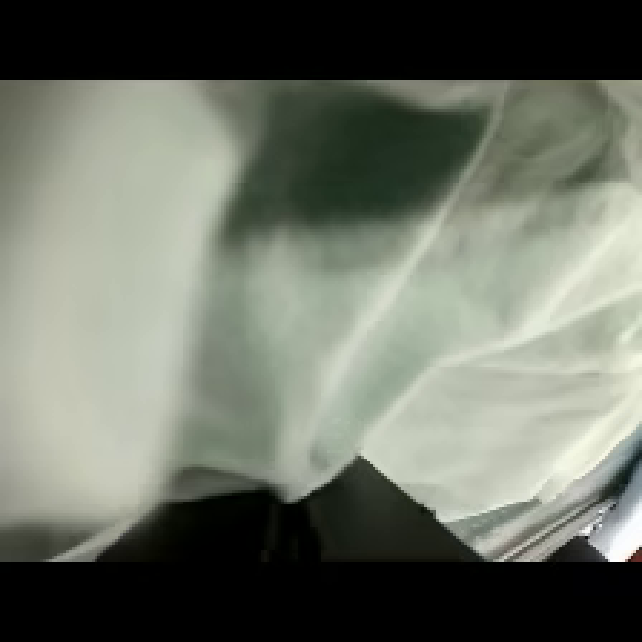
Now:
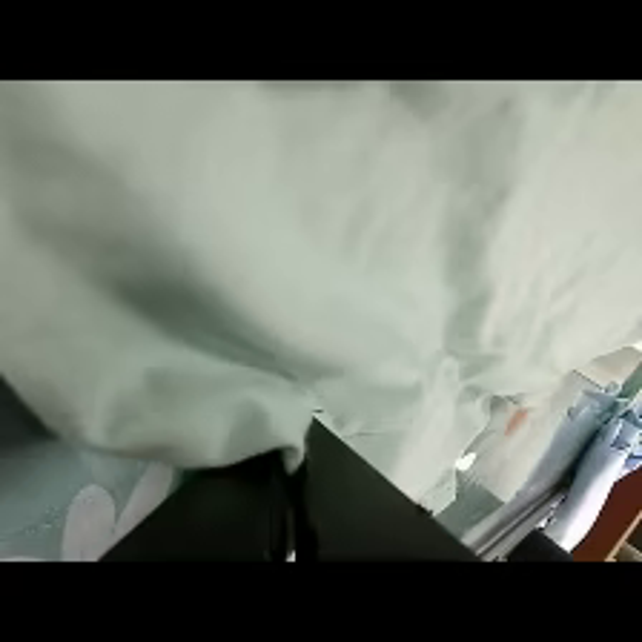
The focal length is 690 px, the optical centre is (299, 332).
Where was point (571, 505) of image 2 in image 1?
[623, 513]
